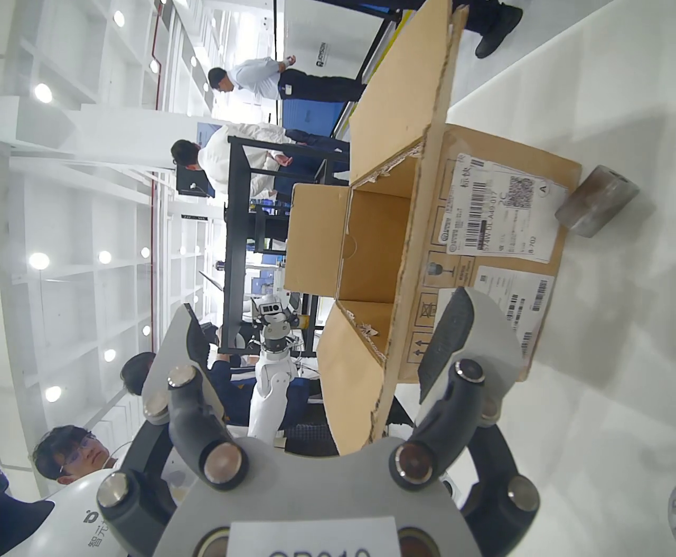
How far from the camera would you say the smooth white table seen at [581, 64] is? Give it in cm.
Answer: 21.5 cm
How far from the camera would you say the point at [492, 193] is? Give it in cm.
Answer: 21.7 cm
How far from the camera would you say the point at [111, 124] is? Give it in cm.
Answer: 263.9 cm
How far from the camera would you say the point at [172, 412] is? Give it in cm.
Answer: 7.1 cm
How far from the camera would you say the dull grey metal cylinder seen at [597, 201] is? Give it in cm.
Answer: 18.9 cm
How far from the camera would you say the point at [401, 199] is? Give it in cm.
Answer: 51.1 cm
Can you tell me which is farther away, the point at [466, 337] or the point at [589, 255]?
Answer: the point at [589, 255]
